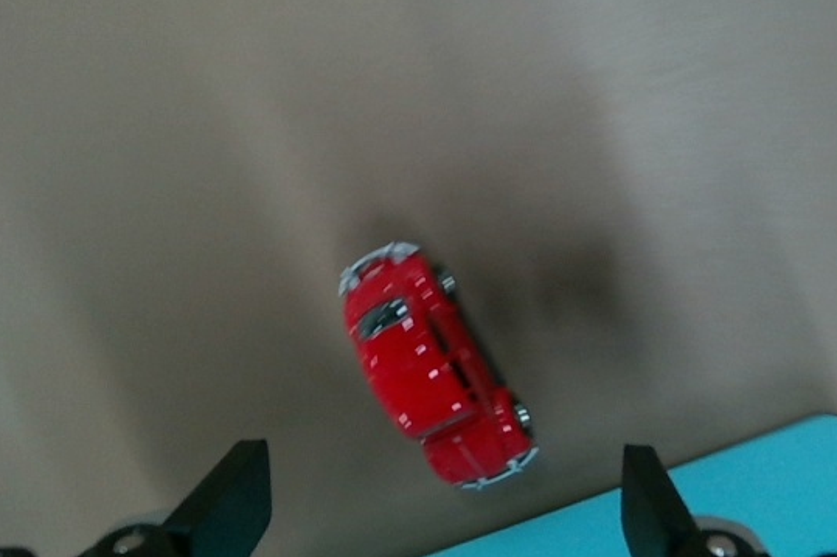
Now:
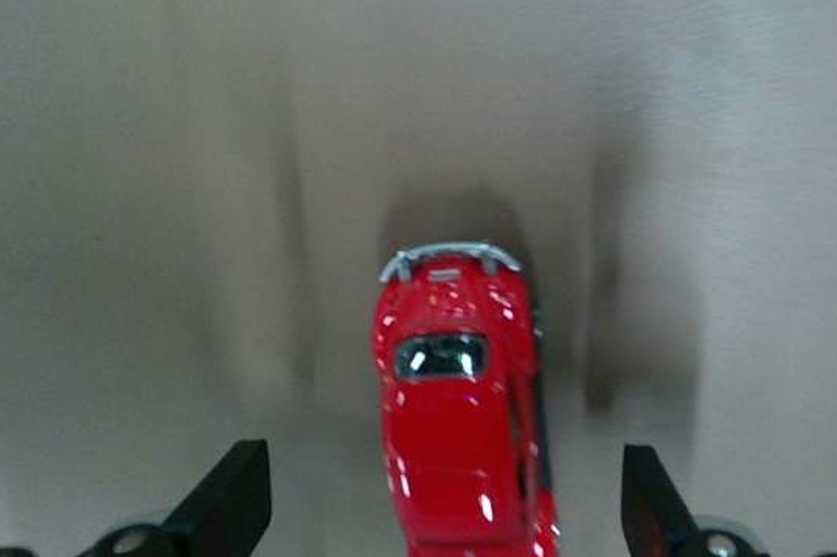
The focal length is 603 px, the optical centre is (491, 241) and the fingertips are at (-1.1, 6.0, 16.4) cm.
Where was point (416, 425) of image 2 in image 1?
[382, 364]
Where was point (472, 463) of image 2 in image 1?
[422, 376]
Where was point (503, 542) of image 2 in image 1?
[470, 422]
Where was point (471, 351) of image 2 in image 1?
[399, 309]
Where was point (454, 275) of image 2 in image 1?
[378, 270]
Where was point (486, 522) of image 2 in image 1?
[452, 412]
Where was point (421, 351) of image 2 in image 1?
[369, 320]
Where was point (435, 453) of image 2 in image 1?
[398, 378]
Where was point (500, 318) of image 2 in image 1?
[409, 285]
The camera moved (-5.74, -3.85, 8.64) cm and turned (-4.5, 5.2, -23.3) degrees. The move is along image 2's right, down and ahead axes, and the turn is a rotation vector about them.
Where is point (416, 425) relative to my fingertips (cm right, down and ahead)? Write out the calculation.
Match in image 1: (382, 364)
Lens distortion: small
Without the rotation = (382, 364) rotated by (4.5, -5.2, 23.3) degrees = (296, 254)
Shift in y = 254 − 425 = -171 px
Pixels from centre = 254 − 241 = 13 px
Depth = (focal length × move down − pixels from centre × move ahead) ÷ shift = (603 × (-3.85) − 13 × 8.64) ÷ (-171) = (-2321.55 − 112.32) ÷ (-171) = -2433.87 ÷ (-171) = 14.2 cm
Right of the camera = (x − centre x) × depth ÷ focal length = (416 − 491) × 14.2 ÷ 603 = -1.8 cm
Down from the camera = (y − centre y) × depth ÷ focal length = (425 − 241) × 14.2 ÷ 603 = 4.3 cm
From the fingertips = (right, down, depth) − fingertips = (-1.8, 4.3, 14.2) − (-1.1, 6.0, 16.4) = (-0.7, -1.7, -2.2) cm
Between the fingers? no
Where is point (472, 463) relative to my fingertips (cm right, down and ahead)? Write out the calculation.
Match in image 1: (422, 376)
Lens distortion: small
Without the rotation = (422, 376) rotated by (4.5, -5.2, 23.3) degrees = (330, 281)
Shift in y = 281 − 463 = -182 px
Pixels from centre = 281 − 241 = 40 px
Depth = (focal length × move down − pixels from centre × move ahead) ÷ shift = (603 × (-3.85) − 40 × 8.64) ÷ (-182) = (-2321.55 − 345.6) ÷ (-182) = -2667.15 ÷ (-182) = 14.7 cm
Right of the camera = (x − centre x) × depth ÷ focal length = (472 − 491) × 14.7 ÷ 603 = -0.5 cm
Down from the camera = (y − centre y) × depth ÷ focal length = (463 − 241) × 14.7 ÷ 603 = 5.4 cm
From the fingertips = (right, down, depth) − fingertips = (-0.5, 5.4, 14.7) − (-1.1, 6.0, 16.4) = (0.6, -0.6, -1.7) cm
Between the fingers? yes
